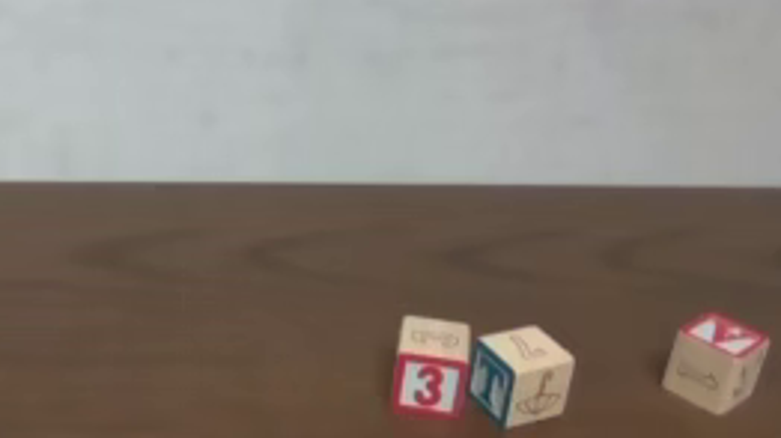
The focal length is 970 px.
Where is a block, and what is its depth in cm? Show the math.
Location: (526, 362)
Endpoints: (470, 387), (570, 367)
Span in pixels = √((570 − 470)² + (387 − 367)²) = 102 px
Physical span ≈ 4.1 cm
Distance = focal length × physical span / span in pixels = 970 × 4.1 / 102 = 39.0 cm
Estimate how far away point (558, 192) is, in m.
0.62
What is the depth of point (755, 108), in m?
0.60
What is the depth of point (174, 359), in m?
0.44
